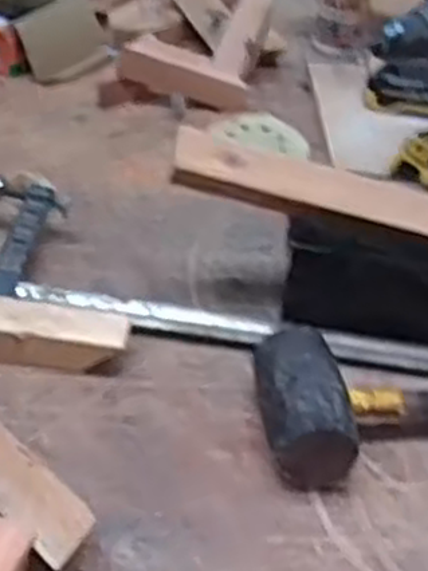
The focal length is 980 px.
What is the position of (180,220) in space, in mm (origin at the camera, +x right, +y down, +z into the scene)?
(-36, -70, 1034)

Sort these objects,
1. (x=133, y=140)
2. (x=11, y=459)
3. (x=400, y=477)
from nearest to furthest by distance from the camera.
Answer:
1. (x=11, y=459)
2. (x=400, y=477)
3. (x=133, y=140)

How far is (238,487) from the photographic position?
76.9 cm

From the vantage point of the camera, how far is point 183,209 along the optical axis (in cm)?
105.2

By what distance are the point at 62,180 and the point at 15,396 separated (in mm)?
300

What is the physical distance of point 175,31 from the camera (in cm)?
129.8

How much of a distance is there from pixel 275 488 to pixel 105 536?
0.14 meters

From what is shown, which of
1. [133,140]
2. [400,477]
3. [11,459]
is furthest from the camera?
[133,140]

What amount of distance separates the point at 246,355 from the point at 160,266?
0.500 ft

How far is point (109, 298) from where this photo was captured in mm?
882

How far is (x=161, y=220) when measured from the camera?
1022 millimetres

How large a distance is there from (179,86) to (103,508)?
585 millimetres

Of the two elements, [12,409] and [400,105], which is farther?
[400,105]

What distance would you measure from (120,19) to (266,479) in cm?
74.3

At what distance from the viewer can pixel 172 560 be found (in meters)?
0.71

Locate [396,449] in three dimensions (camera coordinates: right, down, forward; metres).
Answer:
(0.147, 0.131, 0.808)

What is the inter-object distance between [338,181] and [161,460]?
291 mm

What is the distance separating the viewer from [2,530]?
2.194 ft

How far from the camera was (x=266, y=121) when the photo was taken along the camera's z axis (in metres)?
1.16

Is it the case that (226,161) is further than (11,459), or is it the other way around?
(226,161)

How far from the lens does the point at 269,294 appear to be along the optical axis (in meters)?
0.92

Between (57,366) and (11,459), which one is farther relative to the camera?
(57,366)

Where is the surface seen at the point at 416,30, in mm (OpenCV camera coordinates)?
(184, -232, 867)
